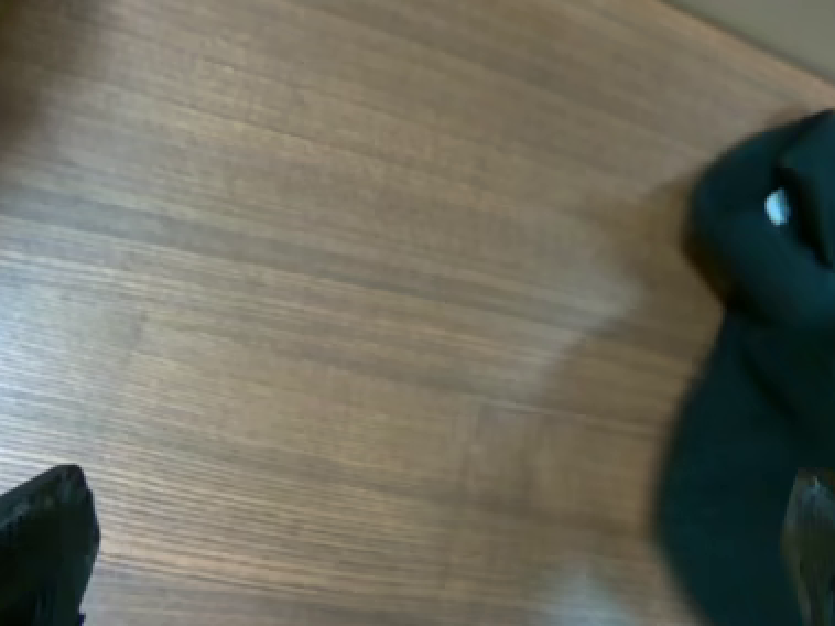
How far do the fingertips need to slide left or right to match up with the black garment at x=809, y=400? Use cm.
22.2cm to the right
